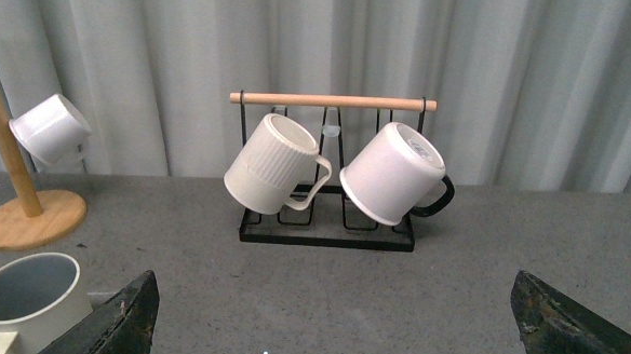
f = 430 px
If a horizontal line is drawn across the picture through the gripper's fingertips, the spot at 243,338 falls below it.
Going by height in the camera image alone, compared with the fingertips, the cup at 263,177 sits higher.
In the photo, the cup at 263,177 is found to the left of the gripper.
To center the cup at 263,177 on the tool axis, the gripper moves 4.2 cm left and 16.7 cm down.
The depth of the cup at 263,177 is 48.7 cm.
